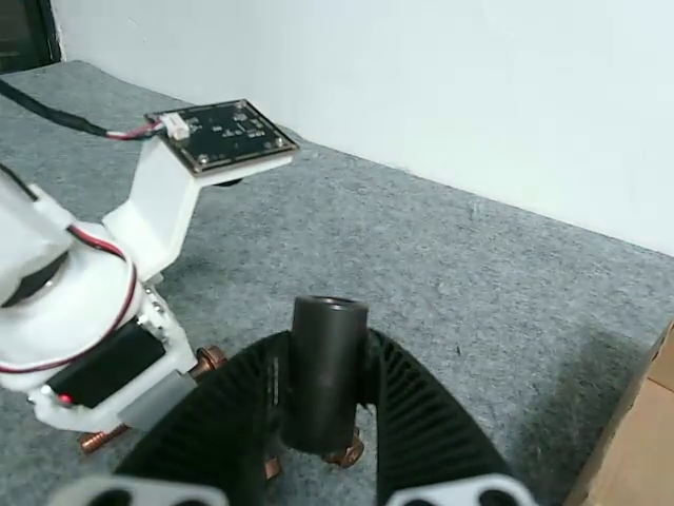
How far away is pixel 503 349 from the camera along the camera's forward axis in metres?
0.289

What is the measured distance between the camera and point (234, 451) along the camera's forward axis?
8.4cm

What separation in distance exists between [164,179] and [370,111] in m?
0.341

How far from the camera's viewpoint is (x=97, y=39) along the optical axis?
0.585 m

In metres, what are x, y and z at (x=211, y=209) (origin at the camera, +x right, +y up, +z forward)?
(-0.111, 0.035, 0.379)

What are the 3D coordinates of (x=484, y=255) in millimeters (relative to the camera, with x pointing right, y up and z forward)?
(105, -2, 371)

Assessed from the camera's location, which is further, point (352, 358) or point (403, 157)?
point (403, 157)

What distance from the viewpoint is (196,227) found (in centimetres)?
35.7

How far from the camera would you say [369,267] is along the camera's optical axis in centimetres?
34.1

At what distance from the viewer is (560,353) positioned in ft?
0.958

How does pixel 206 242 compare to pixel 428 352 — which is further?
pixel 206 242

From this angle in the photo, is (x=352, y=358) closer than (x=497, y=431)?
Yes

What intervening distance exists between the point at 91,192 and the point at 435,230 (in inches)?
10.94

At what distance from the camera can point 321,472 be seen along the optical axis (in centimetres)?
21.4

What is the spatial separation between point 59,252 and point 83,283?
0.052 ft

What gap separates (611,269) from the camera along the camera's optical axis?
37.4 centimetres

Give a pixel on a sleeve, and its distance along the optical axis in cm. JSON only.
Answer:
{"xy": [329, 328], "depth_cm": 11.7}
